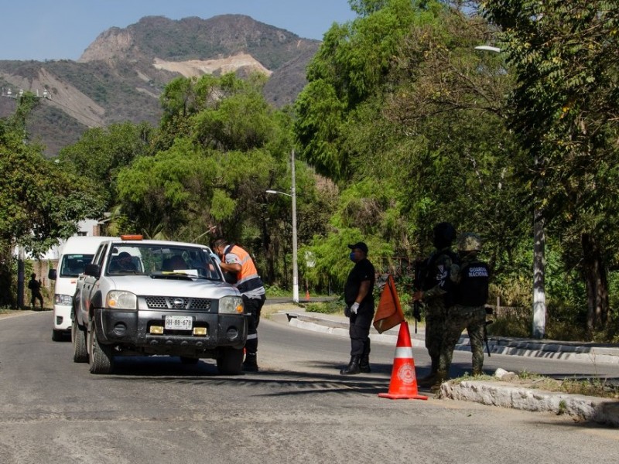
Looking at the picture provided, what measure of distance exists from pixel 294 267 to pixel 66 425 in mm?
40523

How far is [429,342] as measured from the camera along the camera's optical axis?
437 inches

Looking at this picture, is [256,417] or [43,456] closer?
[43,456]

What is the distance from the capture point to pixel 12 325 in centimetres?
2833

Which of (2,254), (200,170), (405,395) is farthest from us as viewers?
(200,170)

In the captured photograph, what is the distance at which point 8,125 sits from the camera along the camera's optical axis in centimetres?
4900

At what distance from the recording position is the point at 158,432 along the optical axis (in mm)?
7551

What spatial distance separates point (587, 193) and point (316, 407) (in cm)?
837

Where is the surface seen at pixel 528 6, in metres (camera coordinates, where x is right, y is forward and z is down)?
(3.33, 14.20, -3.43)

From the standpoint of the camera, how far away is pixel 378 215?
44.8 metres

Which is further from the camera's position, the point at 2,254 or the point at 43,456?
the point at 2,254

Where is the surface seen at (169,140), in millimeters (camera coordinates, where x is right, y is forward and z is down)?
(-10875, 72312, -7100)

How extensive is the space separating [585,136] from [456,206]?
12.6 m

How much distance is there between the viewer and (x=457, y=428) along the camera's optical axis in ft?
26.1

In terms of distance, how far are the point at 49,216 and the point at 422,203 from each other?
65.2ft

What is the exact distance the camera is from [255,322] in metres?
13.6

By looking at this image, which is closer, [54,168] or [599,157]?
[599,157]

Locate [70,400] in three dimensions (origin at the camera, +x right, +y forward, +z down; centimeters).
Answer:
(-237, 926, 167)

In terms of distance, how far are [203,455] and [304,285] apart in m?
61.8

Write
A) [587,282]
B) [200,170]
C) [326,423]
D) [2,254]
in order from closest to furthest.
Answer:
[326,423] → [587,282] → [2,254] → [200,170]

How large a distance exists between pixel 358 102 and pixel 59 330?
3141 centimetres

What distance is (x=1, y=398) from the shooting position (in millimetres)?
9445

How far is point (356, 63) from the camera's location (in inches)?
1844
